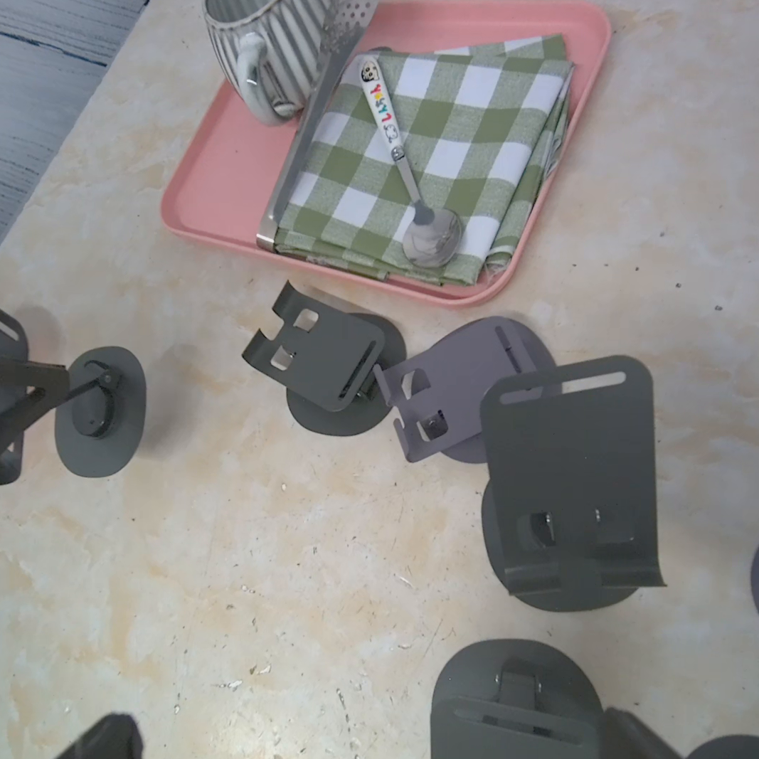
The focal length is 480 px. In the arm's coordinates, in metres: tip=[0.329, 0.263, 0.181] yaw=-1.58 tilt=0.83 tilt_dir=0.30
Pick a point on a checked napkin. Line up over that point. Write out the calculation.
Checked napkin: pixel (481, 99)
Where the gripper would land: (478, 662)
Offset right in the picture ≈ 0.026 m
Offset up in the picture ≈ 0.326 m
Picture right, in the arm's axes = (cos(yaw), sin(yaw)) = (cos(-1.58), sin(-1.58)) = (-0.009, -1.000)
Picture up, in the arm's axes = (-sin(yaw), cos(yaw)) = (1.000, -0.009)
Move = offset right × picture right + offset up × picture up = 0.026 × (-0.009, -1.000) + 0.326 × (1.000, -0.009) = (0.326, -0.029) m
Goal = tip + move = (0.329, 0.263) + (0.326, -0.029) = (0.655, 0.234) m
Distance to move = √(0.326² + (-0.029)²) = 0.327 m
Lined up before the move (within 0.02 m)? 0.327 ≥ 0.02, so no
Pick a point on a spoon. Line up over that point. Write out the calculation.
Spoon: pixel (433, 233)
Where the gripper would land: (478, 662)
Offset right in the picture ≈ -0.008 m
Offset up in the picture ≈ 0.229 m
Picture right, in the arm's axes = (cos(yaw), sin(yaw)) = (cos(-1.58), sin(-1.58)) = (-0.009, -1.000)
Picture up, in the arm's axes = (-sin(yaw), cos(yaw)) = (1.000, -0.009)
Move = offset right × picture right + offset up × picture up = -0.008 × (-0.009, -1.000) + 0.229 × (1.000, -0.009) = (0.229, 0.006) m
Goal = tip + move = (0.329, 0.263) + (0.229, 0.006) = (0.558, 0.269) m
Distance to move = √(0.229² + 0.006²) = 0.229 m
Lined up before the move (within 0.02 m)? 0.229 ≥ 0.02, so no
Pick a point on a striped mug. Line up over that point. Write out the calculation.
Striped mug: pixel (262, 31)
Where the gripper would land: (478, 662)
Offset right in the picture ≈ -0.108 m
Offset up in the picture ≈ 0.369 m
Picture right, in the arm's axes = (cos(yaw), sin(yaw)) = (cos(-1.58), sin(-1.58)) = (-0.009, -1.000)
Picture up, in the arm's axes = (-sin(yaw), cos(yaw)) = (1.000, -0.009)
Move = offset right × picture right + offset up × picture up = -0.108 × (-0.009, -1.000) + 0.369 × (1.000, -0.009) = (0.370, 0.105) m
Goal = tip + move = (0.329, 0.263) + (0.370, 0.105) = (0.699, 0.368) m
Distance to move = √(0.370² + 0.105²) = 0.385 m
Lined up before the move (within 0.02 m)? 0.385 ≥ 0.02, so no
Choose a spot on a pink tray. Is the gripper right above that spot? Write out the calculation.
Pink tray: pixel (215, 198)
Where the gripper would land: (478, 662)
Offset right in the picture ≈ -0.194 m
Offset up in the picture ≈ 0.332 m
Picture right, in the arm's axes = (cos(yaw), sin(yaw)) = (cos(-1.58), sin(-1.58)) = (-0.009, -1.000)
Picture up, in the arm's axes = (-sin(yaw), cos(yaw)) = (1.000, -0.009)
Move = offset right × picture right + offset up × picture up = -0.194 × (-0.009, -1.000) + 0.332 × (1.000, -0.009) = (0.334, 0.191) m
Goal = tip + move = (0.329, 0.263) + (0.334, 0.191) = (0.663, 0.454) m
Distance to move = √(0.334² + 0.191²) = 0.385 m
Lined up (within 0.02 m)? 0.385 ≥ 0.02, so no
